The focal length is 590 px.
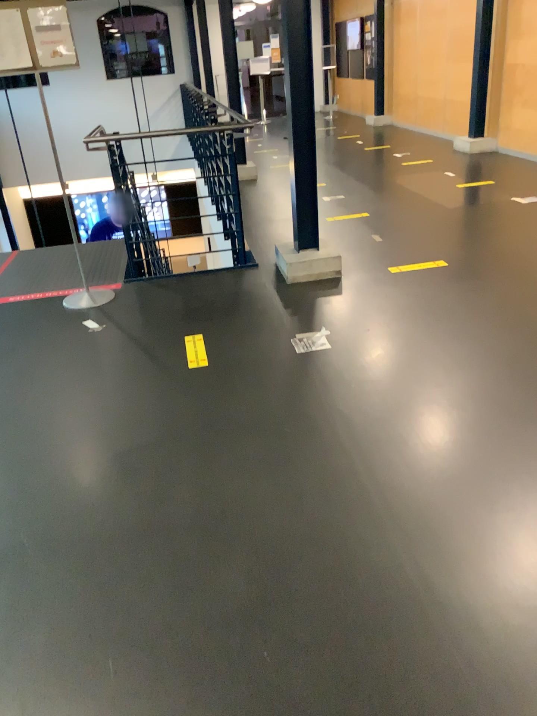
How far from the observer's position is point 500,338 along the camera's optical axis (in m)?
3.02

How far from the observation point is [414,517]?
6.33 ft

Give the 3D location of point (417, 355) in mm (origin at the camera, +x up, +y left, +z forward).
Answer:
(-25, -738, 2928)

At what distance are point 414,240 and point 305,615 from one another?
360 centimetres

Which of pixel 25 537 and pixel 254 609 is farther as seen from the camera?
pixel 25 537

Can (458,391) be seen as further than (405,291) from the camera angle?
No

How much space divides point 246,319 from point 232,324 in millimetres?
106

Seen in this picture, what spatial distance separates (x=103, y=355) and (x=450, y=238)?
285cm

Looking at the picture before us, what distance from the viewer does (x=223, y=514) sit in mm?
2016

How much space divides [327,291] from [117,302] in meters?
1.40

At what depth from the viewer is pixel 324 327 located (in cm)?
331

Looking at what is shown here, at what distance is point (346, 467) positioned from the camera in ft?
7.19

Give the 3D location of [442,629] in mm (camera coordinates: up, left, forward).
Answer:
(-731, -457, 1552)

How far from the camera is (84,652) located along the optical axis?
1569mm

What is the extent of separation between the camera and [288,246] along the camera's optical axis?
4.60m

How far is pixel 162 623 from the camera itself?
1.63 metres

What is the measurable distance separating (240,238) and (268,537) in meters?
2.95

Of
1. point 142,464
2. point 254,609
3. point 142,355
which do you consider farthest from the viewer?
point 142,355

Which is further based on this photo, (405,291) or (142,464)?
(405,291)

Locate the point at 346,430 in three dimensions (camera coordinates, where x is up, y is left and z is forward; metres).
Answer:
(-0.33, -0.32, 2.40)

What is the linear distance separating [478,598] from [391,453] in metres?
0.69

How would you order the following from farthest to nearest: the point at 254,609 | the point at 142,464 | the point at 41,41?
the point at 41,41 > the point at 142,464 > the point at 254,609

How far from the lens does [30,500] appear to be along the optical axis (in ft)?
7.11
